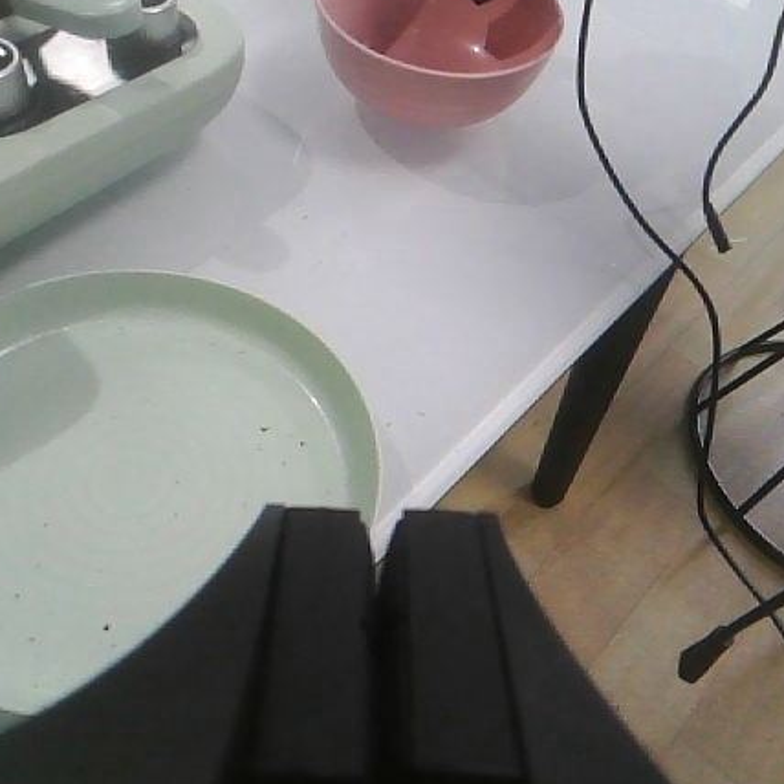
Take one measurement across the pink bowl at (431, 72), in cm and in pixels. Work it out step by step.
True size ~ 12.2 cm
Edge pixels: (325, 49), (554, 49)
Apparent size = 554 - 325 = 229 px
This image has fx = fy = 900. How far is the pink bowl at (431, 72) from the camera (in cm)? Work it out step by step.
Depth = focal length * true size / apparent size = 900 * 12.2 / 229 = 47.9 cm
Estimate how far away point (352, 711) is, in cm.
7.7
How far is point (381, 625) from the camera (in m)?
0.10
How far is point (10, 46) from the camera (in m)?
0.37
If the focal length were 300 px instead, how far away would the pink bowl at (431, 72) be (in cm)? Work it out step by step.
Depth = focal length * true size / apparent size = 300 * 12.2 / 229 = 16.0 cm
